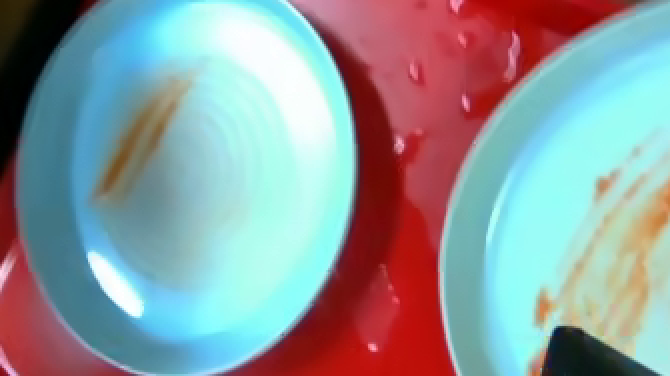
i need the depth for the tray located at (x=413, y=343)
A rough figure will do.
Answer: I'd estimate 26cm.
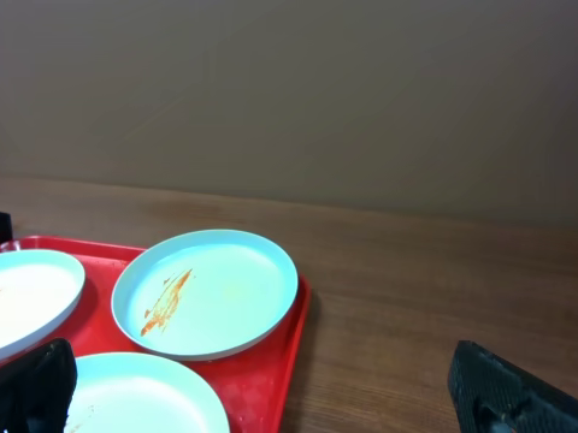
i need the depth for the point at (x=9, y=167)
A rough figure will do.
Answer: I'd estimate 77cm.
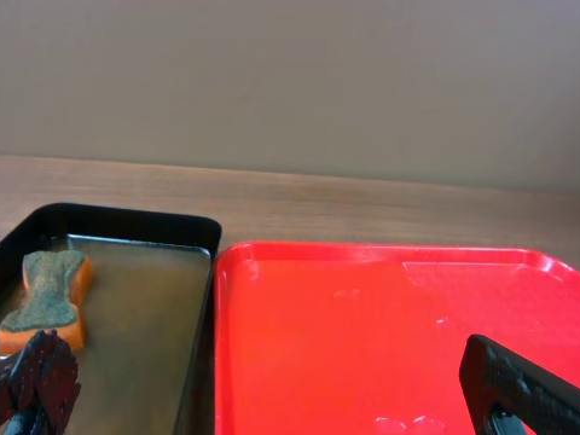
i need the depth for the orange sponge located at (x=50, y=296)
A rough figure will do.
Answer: I'd estimate 29cm.
